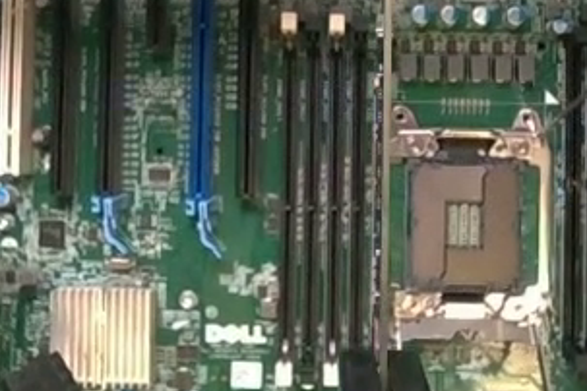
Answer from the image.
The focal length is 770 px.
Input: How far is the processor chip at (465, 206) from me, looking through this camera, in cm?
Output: Approximately 33.8 centimeters
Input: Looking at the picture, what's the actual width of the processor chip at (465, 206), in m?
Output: Approximately 0.048 meters
